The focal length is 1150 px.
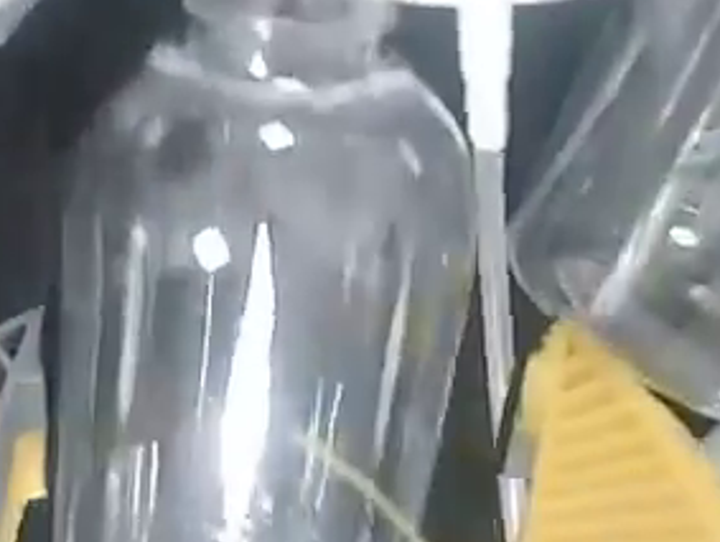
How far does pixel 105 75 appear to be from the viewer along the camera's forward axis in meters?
0.13

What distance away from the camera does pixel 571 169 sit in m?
0.14

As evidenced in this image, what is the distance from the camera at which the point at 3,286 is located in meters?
0.14

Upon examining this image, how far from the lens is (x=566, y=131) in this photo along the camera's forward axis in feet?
0.46

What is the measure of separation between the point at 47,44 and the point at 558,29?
59 mm

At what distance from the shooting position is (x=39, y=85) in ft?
0.43

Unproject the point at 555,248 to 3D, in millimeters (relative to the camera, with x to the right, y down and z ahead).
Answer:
(23, -3, 145)

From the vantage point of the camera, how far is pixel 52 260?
143 millimetres

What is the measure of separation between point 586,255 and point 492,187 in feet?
0.04

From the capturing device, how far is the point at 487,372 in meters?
0.15

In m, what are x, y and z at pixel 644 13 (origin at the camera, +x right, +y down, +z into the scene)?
(0.031, -0.029, 0.134)

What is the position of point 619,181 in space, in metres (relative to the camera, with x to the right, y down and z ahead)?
(0.030, -0.011, 0.140)

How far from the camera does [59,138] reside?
5.35 inches

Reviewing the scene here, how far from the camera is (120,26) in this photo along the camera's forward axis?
0.13m
